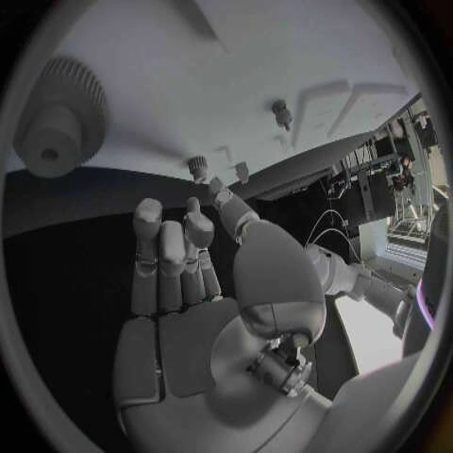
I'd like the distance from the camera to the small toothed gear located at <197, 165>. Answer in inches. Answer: 5.2 in
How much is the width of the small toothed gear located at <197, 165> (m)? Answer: 0.020 m
